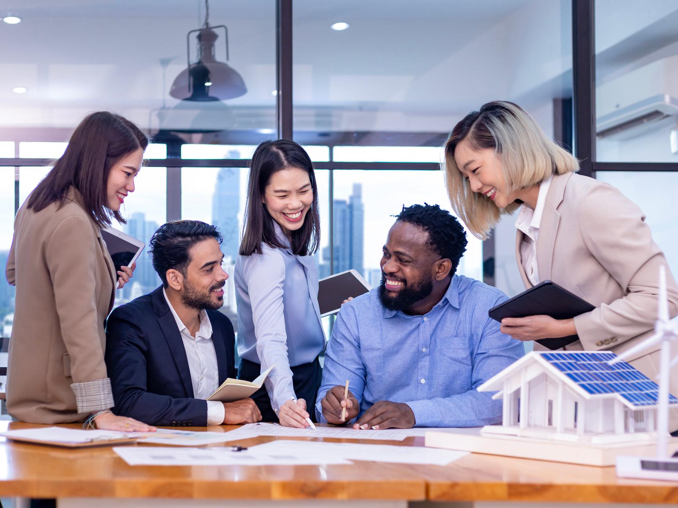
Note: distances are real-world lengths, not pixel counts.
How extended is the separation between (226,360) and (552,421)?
1.26 meters

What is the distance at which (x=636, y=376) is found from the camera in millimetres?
1676

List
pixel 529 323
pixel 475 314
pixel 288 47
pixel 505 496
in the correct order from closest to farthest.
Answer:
pixel 505 496 < pixel 529 323 < pixel 475 314 < pixel 288 47

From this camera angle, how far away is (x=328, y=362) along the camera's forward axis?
7.80ft

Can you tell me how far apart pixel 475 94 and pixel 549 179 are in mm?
2435

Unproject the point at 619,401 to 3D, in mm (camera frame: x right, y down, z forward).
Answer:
(629, 331, 1560)

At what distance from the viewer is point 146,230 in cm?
414

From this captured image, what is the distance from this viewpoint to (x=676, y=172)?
3.97 m

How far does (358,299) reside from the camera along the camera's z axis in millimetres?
2476

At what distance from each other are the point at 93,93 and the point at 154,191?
2.36ft

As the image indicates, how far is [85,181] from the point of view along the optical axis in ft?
7.14

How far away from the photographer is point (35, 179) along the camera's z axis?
4044 millimetres

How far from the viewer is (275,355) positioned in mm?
2197

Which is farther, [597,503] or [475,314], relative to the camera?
[475,314]

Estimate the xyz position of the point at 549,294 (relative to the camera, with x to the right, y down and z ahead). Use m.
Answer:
(0.54, 0.11, 1.80)

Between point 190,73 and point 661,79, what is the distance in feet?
8.99

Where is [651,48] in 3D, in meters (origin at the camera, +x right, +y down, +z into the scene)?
(1.81, -1.19, 4.01)

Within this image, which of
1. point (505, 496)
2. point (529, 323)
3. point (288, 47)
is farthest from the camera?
point (288, 47)

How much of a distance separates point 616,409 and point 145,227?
317 cm

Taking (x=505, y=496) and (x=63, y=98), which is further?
(x=63, y=98)

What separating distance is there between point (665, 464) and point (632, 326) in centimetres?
58

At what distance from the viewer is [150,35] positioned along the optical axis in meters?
4.24

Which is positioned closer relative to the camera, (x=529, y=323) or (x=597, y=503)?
(x=597, y=503)
